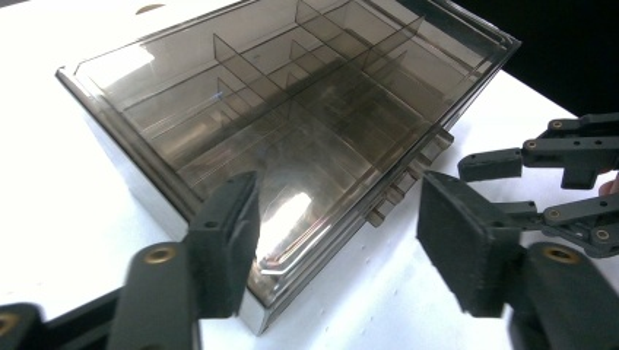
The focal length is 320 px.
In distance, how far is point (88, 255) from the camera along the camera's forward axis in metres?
0.19

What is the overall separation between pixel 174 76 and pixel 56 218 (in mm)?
119

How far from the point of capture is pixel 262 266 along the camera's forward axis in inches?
3.58

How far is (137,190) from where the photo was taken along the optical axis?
173 mm

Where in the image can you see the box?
(292, 124)

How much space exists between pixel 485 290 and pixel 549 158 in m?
0.19

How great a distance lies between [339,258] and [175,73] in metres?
0.16

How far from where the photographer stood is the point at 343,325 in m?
0.20

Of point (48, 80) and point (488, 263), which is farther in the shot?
point (48, 80)

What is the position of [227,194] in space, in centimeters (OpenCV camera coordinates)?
(-2.2, 0.6, 8.6)

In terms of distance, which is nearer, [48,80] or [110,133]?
[110,133]

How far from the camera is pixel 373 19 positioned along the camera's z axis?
25.6 cm

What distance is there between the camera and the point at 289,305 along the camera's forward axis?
197 mm

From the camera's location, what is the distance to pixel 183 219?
11.0cm

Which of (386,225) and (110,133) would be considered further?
(386,225)

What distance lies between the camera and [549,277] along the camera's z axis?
0.193 ft

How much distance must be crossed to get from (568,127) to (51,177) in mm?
349

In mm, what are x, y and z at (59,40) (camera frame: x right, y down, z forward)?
(-220, -119, 277)
